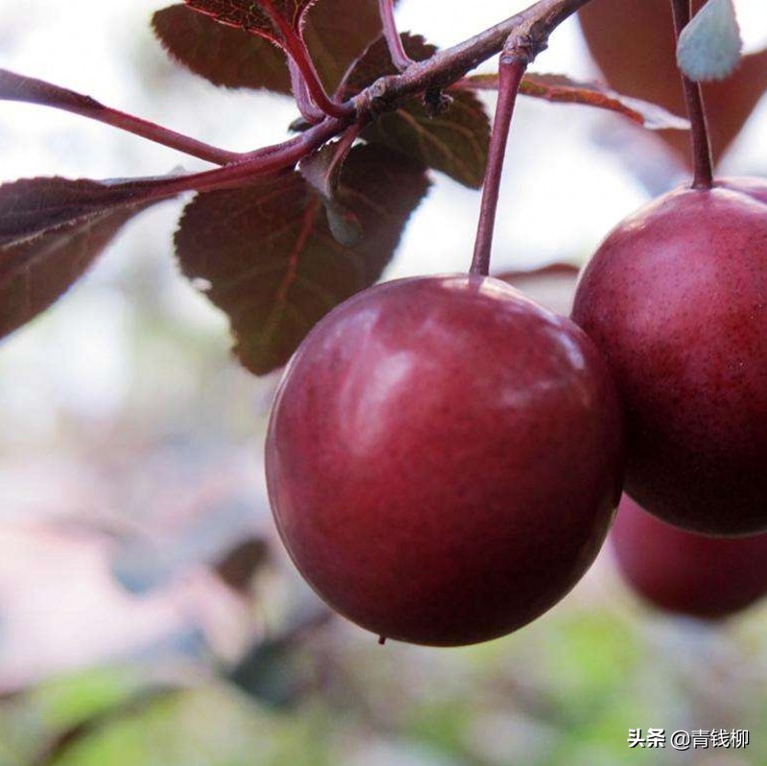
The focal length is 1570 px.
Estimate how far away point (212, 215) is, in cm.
13.0
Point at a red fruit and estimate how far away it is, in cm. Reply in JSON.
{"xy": [445, 459], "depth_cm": 10.1}
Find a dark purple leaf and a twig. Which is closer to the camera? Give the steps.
Dark purple leaf: at (294, 248), depth ≈ 13.6 cm
Twig: at (500, 132), depth ≈ 11.1 cm
Compare the depths: 11.1 < 13.6
Closer to the camera: twig
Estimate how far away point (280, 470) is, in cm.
10.8
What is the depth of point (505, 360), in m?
0.103
